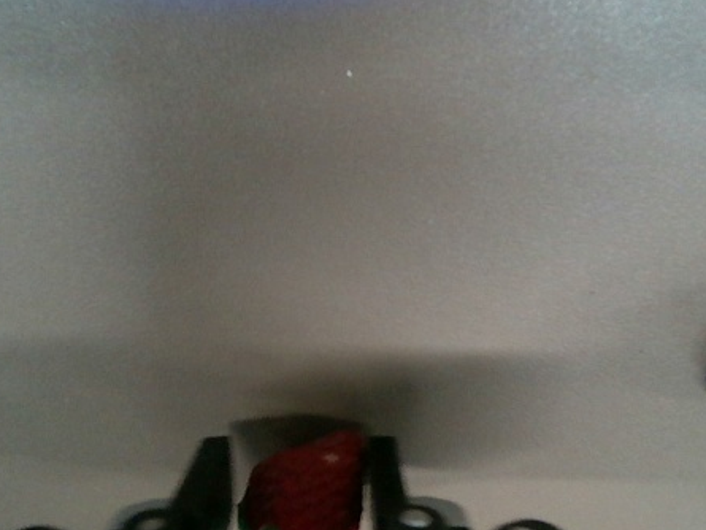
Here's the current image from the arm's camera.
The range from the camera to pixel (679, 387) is 15 cm.
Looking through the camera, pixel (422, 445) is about 16 cm away.
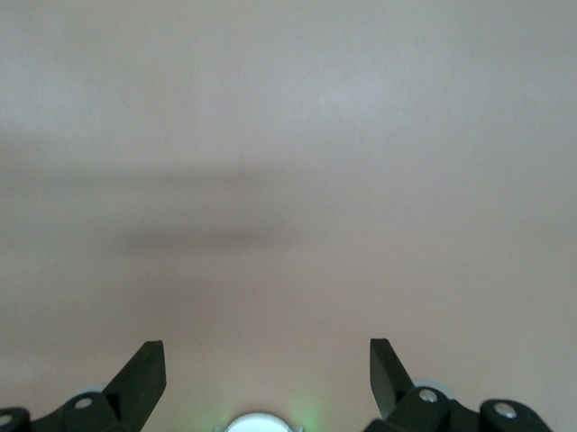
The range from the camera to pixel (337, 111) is 57 cm.
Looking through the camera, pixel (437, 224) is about 61 cm away.
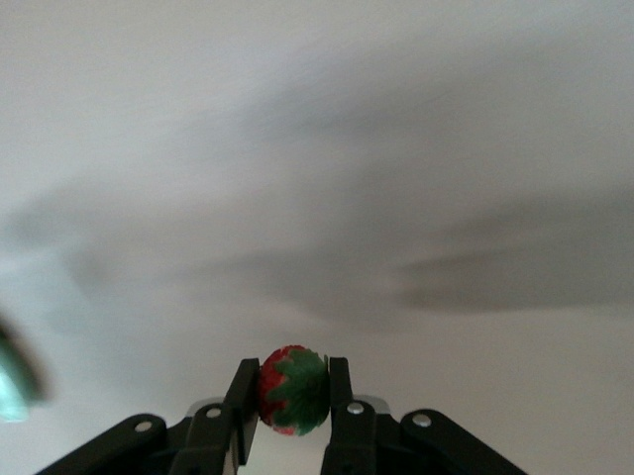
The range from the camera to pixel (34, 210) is 33 cm.
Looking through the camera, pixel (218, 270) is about 26 cm away.
